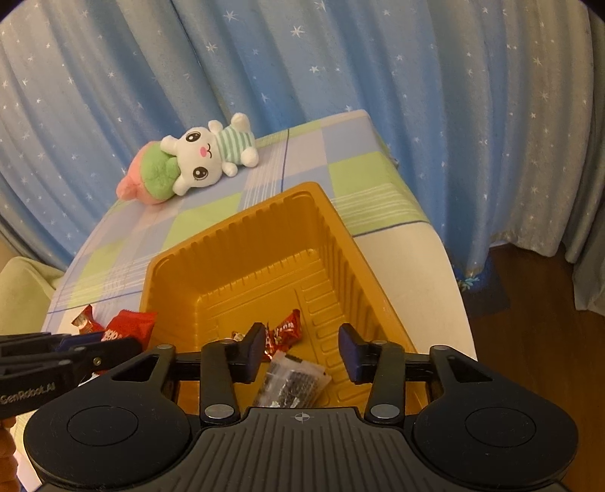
In this photo, of the spot at pixel (x=453, y=329) and the spot at pixel (x=405, y=114), the more distant one is the spot at pixel (x=405, y=114).
The photo places the spot at pixel (x=202, y=146) at a depth of 18.7 inches.
From the camera's viewpoint, the farther of the spot at pixel (x=417, y=100) and the spot at pixel (x=59, y=263) is the spot at pixel (x=59, y=263).
The spot at pixel (x=405, y=114) and the spot at pixel (x=417, y=100) are 2.1 inches apart.
The depth of the spot at pixel (x=335, y=263) exceeds that of the spot at pixel (x=78, y=371) by 5.3 inches.
Straight-line distance, the spot at pixel (x=335, y=263) to the spot at pixel (x=59, y=263): 60.8 inches.
The 3D distance between the spot at pixel (x=78, y=371) and the spot at pixel (x=202, y=146) comes to 18.3 inches.
